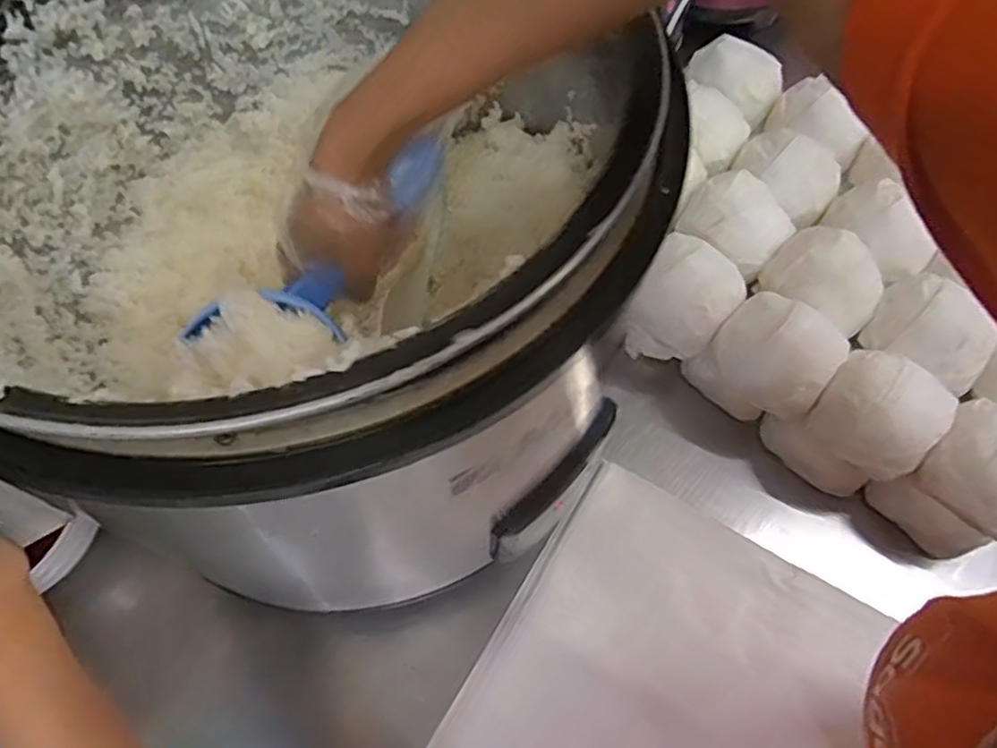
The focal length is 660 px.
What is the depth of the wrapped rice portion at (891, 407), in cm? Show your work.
Edge pixels: (831, 378), (934, 445)
True span ≈ 8.8 cm
Span in pixels = √((934 - 831)² + (445 - 378)²) = 123 px
Distance from the camera = focal length · true span / span in pixels = 660 · 8.8 / 123 = 47.2 cm
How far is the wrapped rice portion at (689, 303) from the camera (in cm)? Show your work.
Edge pixels: (701, 239), (634, 357)
True span ≈ 10.9 cm
Span in pixels = √((701 - 634)² + (357 - 239)²) = 136 px
Distance from the camera = focal length · true span / span in pixels = 660 · 10.9 / 136 = 52.9 cm
